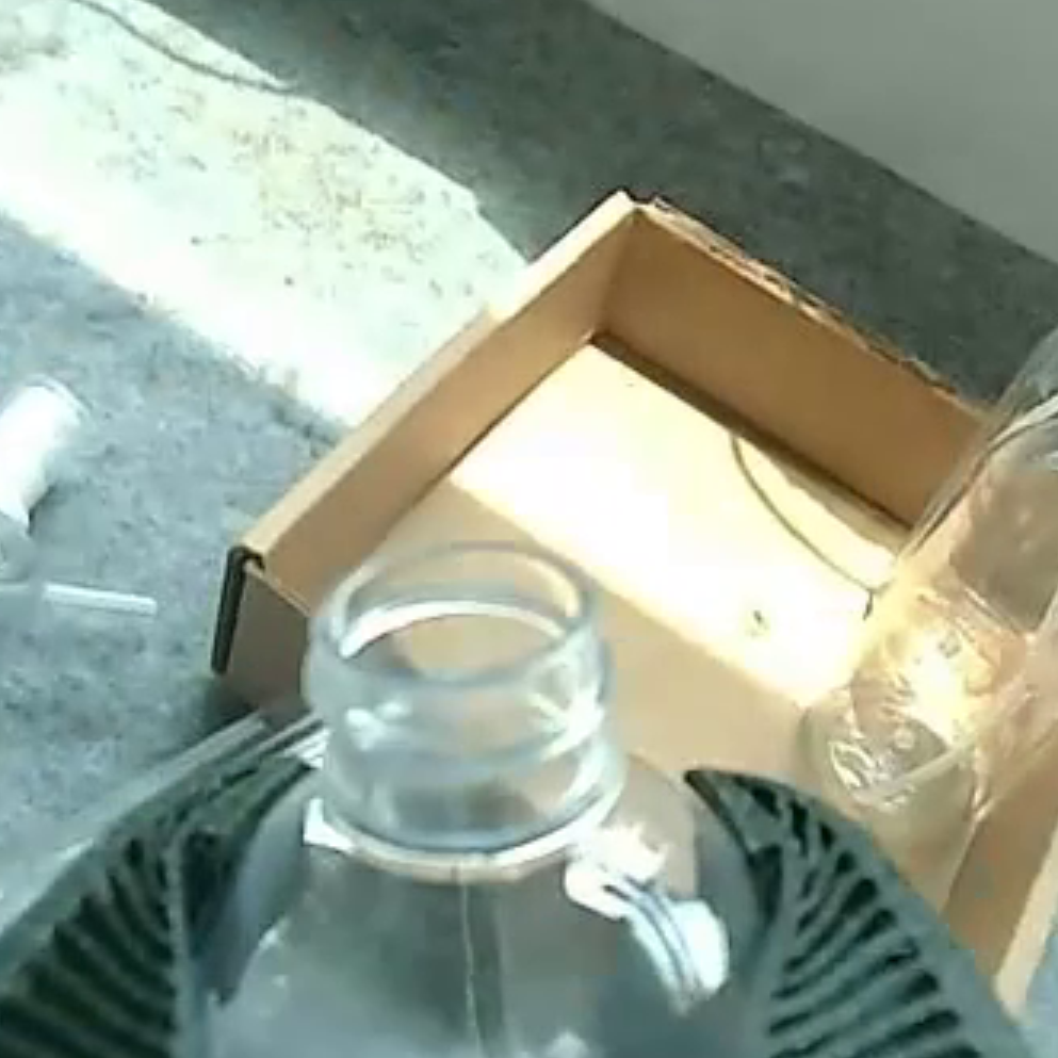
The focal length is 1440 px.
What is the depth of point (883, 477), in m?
0.35
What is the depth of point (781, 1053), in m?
0.09
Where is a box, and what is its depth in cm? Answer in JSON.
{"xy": [660, 417], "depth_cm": 35.9}
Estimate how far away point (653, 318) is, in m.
0.36
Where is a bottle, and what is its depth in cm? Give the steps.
Location: (484, 938)
Endpoints: (222, 912), (755, 912)
Size in pixels = 755 - 222 = 533 px
Physical size ~ 4.0 cm
Distance from the camera = focal length * physical size / size in pixels = 1440 * 4.0 / 533 = 10.8 cm
